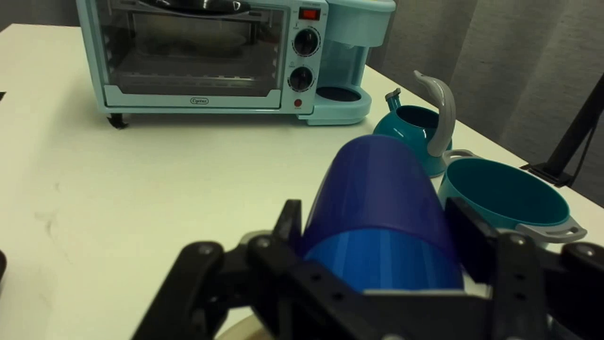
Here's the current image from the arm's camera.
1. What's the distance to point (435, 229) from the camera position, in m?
0.135 m
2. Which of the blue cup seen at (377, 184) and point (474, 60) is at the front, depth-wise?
The blue cup seen at (377, 184)
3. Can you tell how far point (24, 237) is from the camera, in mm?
310 mm
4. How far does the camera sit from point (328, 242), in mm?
130 mm
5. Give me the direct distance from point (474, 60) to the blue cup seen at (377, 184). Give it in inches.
38.1 in
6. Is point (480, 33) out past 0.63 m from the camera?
Yes
